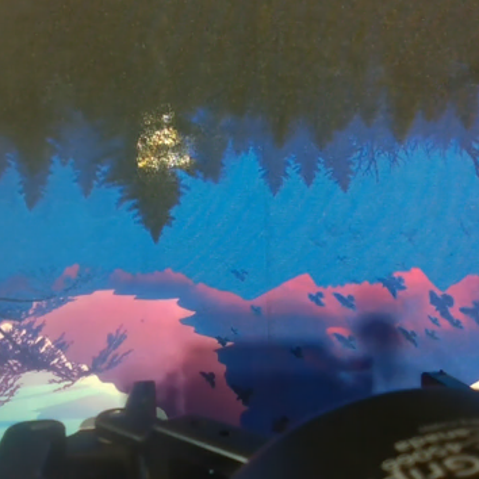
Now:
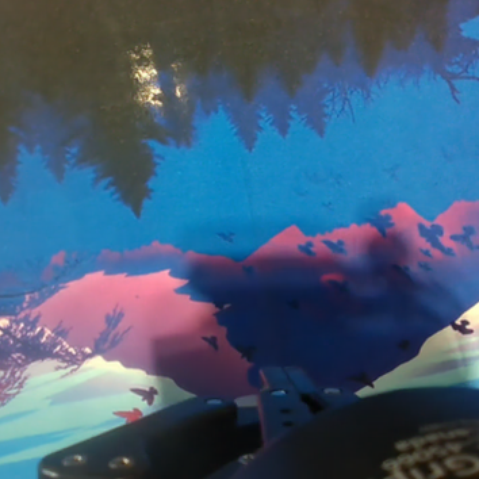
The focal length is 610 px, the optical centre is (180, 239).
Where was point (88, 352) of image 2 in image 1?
[85, 369]
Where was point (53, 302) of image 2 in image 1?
[59, 313]
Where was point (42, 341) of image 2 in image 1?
[41, 351]
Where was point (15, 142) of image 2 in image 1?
[50, 153]
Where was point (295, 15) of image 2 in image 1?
[334, 74]
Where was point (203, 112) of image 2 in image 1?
[234, 152]
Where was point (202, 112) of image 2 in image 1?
[232, 151]
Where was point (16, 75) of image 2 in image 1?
[63, 90]
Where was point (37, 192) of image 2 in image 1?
[62, 204]
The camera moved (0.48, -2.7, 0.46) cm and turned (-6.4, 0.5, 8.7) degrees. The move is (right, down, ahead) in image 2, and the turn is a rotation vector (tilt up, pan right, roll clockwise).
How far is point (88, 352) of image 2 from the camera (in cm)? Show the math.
Same point in image 1: (85, 369)
Lens distortion: small
With the camera's turn undone = (85, 369) rotated by (6.4, -0.5, -8.7) degrees = (97, 312)
Parallax in y = 312 − 352 = -40 px
Pixels from centre = 312 − 239 = 73 px
Depth = (focal length × move down − pixels from centre × move ahead) ÷ parallax = (610 × (-2.7) − 73 × 0.46) ÷ (-40) = (-1647 − 33.58) ÷ (-40) = -1680.58 ÷ (-40) = 42.0 cm
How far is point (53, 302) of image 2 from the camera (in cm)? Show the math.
Same point in image 1: (59, 313)
Lens distortion: small
With the camera's turn undone = (59, 313) rotated by (6.4, -0.5, -8.7) degrees = (62, 263)
Parallax in y = 263 − 302 = -39 px
Pixels from centre = 263 − 239 = 24 px
Depth = (focal length × move down − pixels from centre × move ahead) ÷ parallax = (610 × (-2.7) − 24 × 0.46) ÷ (-39) = (-1647 − 11.04) ÷ (-39) = -1658.04 ÷ (-39) = 42.5 cm
